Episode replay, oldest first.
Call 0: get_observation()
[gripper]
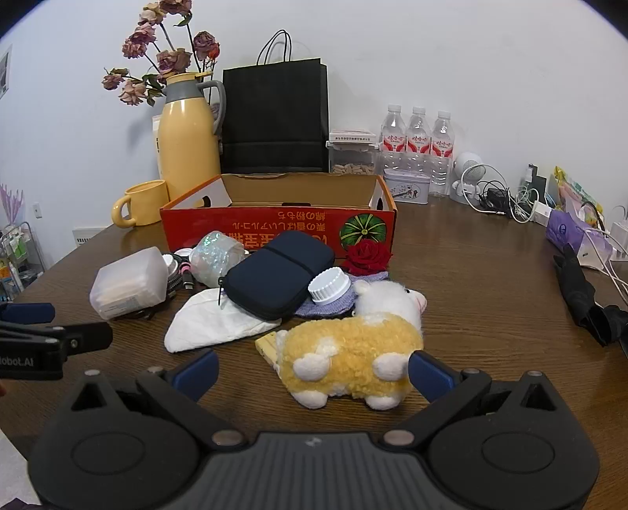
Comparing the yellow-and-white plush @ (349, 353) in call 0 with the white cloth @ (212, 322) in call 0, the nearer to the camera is the yellow-and-white plush.
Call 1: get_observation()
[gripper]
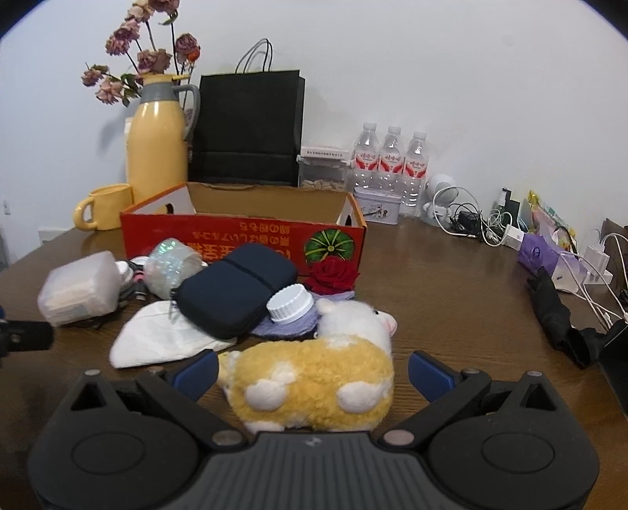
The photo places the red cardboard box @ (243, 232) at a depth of 0.33 metres.
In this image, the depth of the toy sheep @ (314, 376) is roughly 0.15 metres.
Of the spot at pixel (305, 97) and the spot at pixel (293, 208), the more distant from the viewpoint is the spot at pixel (305, 97).
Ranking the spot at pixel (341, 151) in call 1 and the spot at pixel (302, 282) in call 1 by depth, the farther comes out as the spot at pixel (341, 151) in call 1.
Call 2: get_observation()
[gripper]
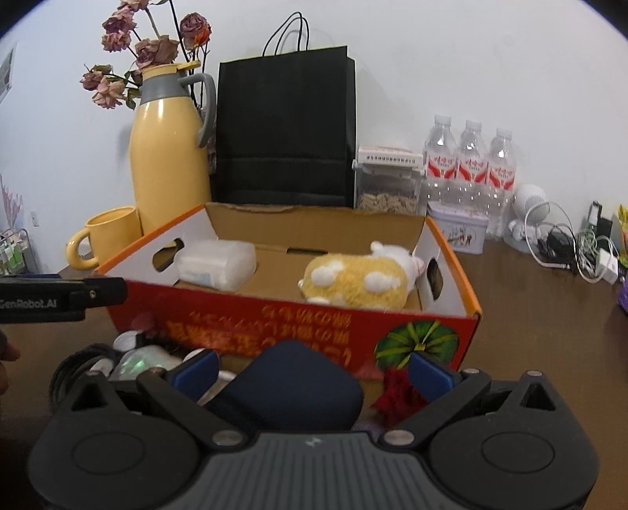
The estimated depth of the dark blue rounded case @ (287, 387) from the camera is 0.16 metres.
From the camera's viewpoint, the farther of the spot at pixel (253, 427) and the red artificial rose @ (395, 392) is the red artificial rose @ (395, 392).
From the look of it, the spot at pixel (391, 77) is 0.44 metres from the camera.
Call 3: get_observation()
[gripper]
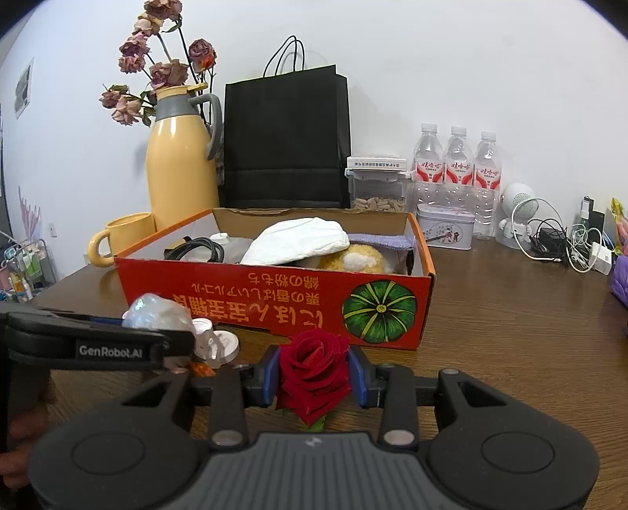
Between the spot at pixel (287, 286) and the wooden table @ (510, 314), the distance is 0.25 metres.
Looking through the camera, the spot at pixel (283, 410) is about 0.18 metres away.
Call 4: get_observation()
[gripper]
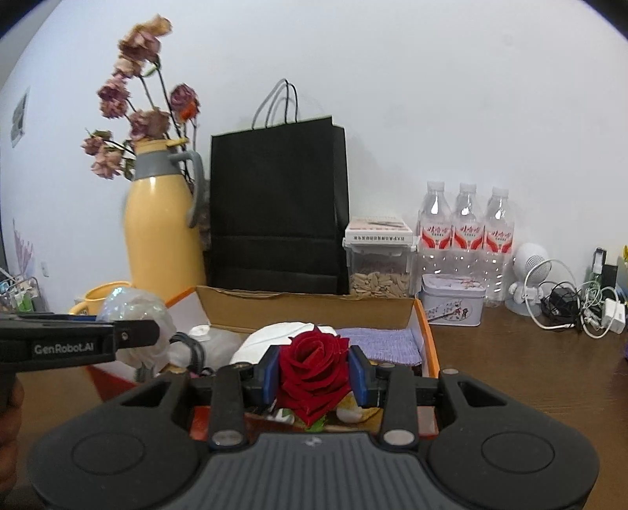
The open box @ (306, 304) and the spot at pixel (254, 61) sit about 0.55 metres from each other.
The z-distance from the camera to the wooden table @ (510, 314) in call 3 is 0.28 metres.
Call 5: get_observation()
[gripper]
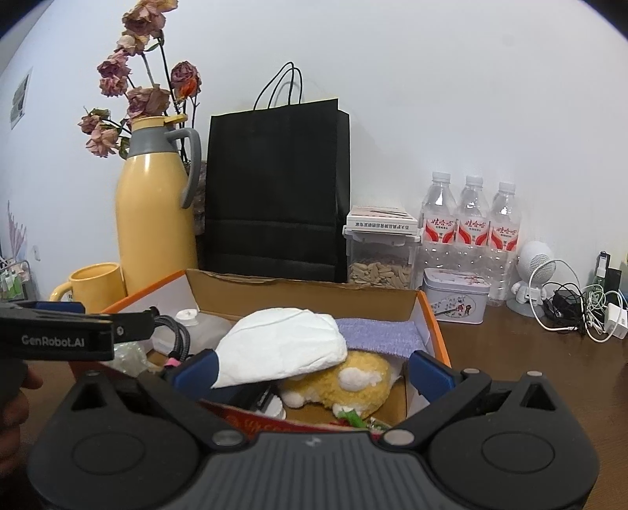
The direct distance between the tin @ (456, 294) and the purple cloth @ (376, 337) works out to 0.22 metres.
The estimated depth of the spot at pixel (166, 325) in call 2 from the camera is 0.23 metres.
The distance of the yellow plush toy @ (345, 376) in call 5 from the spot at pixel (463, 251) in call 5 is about 0.35 metres.
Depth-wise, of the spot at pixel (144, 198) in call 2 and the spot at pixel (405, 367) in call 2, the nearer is the spot at pixel (405, 367) in call 2.
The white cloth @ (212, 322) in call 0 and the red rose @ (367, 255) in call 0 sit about 0.18 metres from each other.
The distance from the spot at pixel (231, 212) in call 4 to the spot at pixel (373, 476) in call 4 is 0.53 metres.
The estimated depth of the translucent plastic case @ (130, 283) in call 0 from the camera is 0.25 metres.
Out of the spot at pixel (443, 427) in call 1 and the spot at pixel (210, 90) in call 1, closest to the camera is the spot at pixel (443, 427) in call 1.
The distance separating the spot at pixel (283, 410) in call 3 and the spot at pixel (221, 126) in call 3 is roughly 0.46 metres.
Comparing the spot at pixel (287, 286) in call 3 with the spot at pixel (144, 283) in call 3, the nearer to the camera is the spot at pixel (287, 286) in call 3.
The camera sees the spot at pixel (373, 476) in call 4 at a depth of 0.04 metres.
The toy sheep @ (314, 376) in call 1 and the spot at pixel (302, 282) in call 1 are 0.20 metres apart.
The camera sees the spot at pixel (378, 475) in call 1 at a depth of 0.04 metres.
